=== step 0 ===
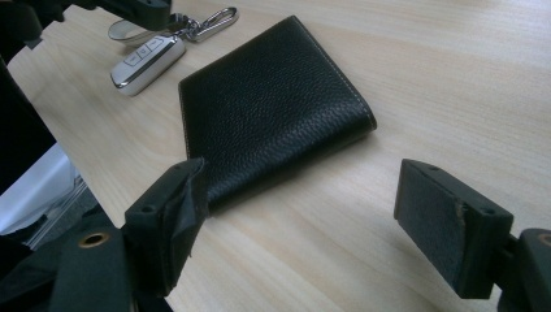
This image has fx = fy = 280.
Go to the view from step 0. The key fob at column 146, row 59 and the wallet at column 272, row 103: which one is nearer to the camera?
the wallet
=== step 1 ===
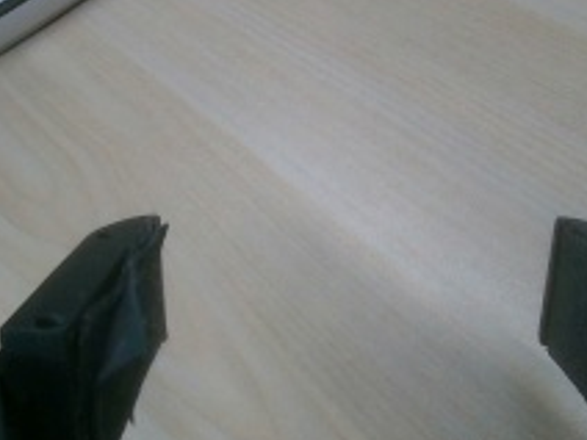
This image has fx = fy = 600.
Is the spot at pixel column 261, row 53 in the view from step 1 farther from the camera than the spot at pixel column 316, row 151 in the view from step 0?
yes
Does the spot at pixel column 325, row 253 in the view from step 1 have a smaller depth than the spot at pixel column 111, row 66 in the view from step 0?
yes
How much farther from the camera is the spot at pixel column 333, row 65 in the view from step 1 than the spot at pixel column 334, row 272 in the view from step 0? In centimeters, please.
5 centimeters
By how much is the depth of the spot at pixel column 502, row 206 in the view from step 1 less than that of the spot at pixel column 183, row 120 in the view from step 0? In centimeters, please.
4 centimeters
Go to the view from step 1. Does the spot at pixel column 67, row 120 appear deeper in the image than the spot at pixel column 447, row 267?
yes
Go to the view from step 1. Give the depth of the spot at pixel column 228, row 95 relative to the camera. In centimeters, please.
18 centimeters
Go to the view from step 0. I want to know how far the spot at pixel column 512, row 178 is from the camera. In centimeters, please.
11 centimeters
